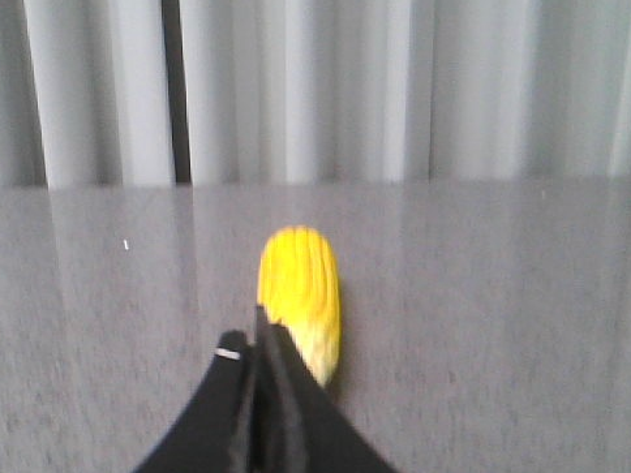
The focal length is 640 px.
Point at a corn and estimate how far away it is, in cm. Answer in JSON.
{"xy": [297, 295], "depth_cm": 35.5}
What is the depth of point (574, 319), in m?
0.414
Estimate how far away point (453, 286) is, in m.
0.469
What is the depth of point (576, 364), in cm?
36.2
